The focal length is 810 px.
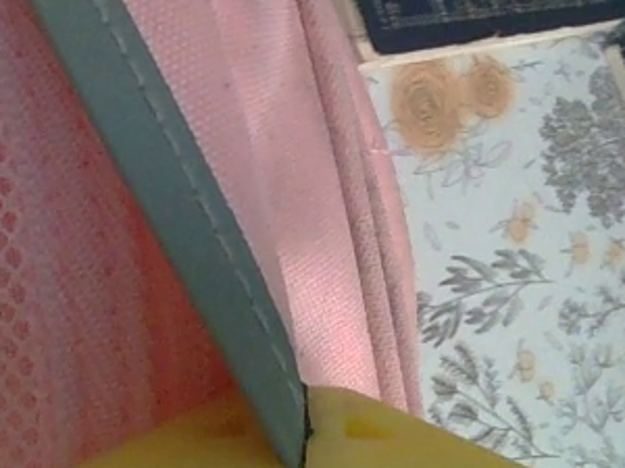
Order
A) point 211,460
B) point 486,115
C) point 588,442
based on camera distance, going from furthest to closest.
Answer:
point 588,442
point 486,115
point 211,460

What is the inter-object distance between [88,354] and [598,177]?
0.368 meters

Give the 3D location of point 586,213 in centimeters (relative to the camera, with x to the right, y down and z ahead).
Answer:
(13.9, -1.1, 42.0)

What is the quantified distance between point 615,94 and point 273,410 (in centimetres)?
41.1

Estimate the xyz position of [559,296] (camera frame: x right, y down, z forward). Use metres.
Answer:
(0.119, 0.029, 0.404)

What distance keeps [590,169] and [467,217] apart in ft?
0.316

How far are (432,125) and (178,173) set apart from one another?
0.294 m

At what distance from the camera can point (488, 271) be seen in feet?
1.229

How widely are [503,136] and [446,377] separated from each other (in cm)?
11.5

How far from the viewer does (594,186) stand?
0.425 metres

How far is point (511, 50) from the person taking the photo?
0.392 metres

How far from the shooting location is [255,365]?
7.7 centimetres

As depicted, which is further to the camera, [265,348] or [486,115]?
[486,115]

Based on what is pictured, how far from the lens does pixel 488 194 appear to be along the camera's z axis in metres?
0.377

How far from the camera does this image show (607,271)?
428 mm

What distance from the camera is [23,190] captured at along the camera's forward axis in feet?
0.346

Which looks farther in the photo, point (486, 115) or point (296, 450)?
point (486, 115)

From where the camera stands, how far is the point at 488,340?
373mm

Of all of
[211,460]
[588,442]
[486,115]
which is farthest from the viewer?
[588,442]

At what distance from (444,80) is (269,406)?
0.999 feet

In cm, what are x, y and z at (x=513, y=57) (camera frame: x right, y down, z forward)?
(9.8, -8.7, 39.3)

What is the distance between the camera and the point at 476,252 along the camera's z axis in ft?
1.216

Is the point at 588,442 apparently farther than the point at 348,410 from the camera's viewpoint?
Yes
